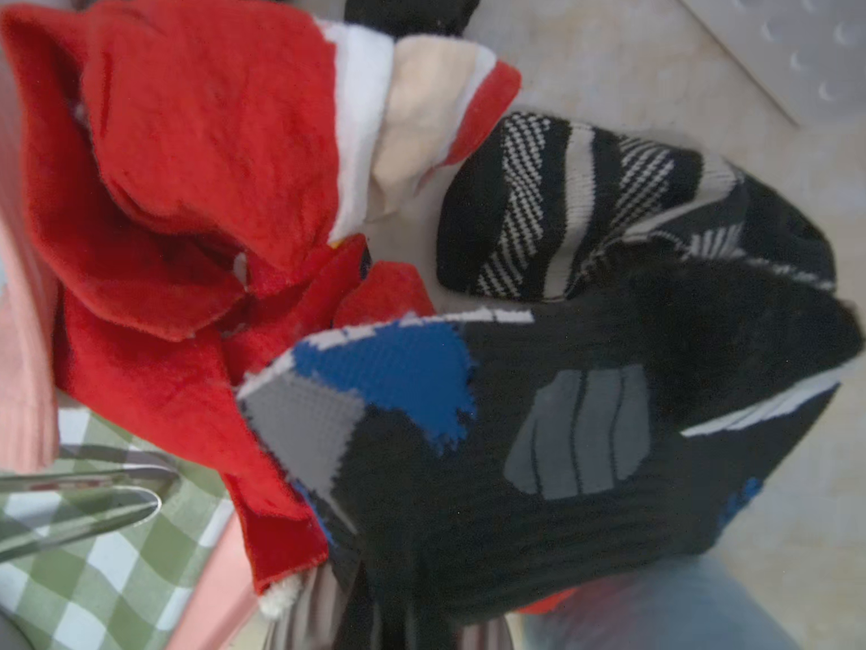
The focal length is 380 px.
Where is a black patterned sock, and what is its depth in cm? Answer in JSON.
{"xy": [570, 203], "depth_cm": 14.9}
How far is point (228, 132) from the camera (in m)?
0.102
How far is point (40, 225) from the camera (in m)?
0.105
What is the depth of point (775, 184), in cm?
16.1
